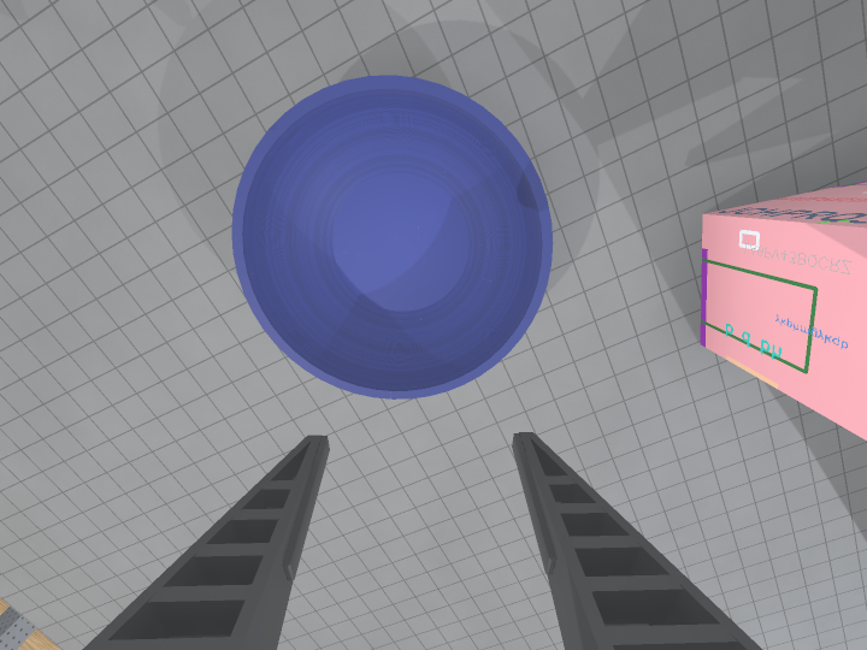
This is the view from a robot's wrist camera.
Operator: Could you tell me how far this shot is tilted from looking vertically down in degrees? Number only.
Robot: 19
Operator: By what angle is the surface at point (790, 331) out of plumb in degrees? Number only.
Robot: 0
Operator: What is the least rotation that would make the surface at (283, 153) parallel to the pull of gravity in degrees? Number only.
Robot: 18
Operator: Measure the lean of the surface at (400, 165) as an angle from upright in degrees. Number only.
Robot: 53
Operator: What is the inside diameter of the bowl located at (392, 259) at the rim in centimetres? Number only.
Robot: 13.4
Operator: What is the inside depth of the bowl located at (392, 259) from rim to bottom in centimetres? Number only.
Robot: 4.2
